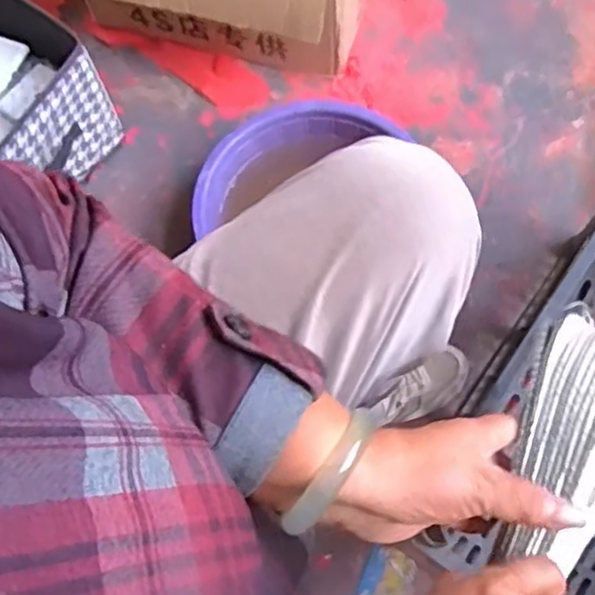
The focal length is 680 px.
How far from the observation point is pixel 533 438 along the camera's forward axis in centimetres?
39.6

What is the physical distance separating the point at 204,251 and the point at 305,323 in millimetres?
86

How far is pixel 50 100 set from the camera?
854 mm

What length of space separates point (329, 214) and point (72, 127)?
59.8 cm

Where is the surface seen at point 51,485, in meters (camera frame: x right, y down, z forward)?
(-0.080, 0.062, 0.223)

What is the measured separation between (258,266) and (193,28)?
69.9 centimetres

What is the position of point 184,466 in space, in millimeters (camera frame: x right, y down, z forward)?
(-46, 71, 278)

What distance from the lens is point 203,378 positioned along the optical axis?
336mm

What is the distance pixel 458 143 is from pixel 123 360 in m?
0.78

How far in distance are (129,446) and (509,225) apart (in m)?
0.77

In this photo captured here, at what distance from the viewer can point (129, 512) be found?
0.802 ft

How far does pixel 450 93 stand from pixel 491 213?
7.83 inches

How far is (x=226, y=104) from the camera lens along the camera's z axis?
1054 mm

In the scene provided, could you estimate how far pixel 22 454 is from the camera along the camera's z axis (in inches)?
8.45

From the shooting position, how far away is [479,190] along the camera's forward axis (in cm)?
95.5

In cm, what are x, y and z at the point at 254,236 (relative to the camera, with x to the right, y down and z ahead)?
(-2.6, -3.7, 44.8)

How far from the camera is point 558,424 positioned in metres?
0.39

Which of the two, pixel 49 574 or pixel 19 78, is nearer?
pixel 49 574

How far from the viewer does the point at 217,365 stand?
0.34m
